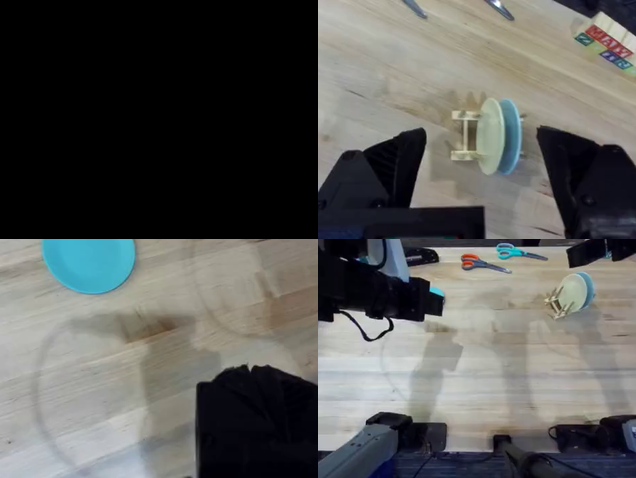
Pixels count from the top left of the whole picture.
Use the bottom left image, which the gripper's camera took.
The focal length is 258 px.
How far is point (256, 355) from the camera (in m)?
0.405
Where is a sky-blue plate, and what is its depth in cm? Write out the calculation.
Location: (88, 255)
Edge pixels: (43, 258), (135, 258)
Size in pixels = 135 - 43 = 92 px
True size ~ 11.5 cm
Distance from the camera = focal length * true size / size in pixels = 258 * 11.5 / 92 = 32.2 cm
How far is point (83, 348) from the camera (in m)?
0.347
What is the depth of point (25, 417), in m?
0.333
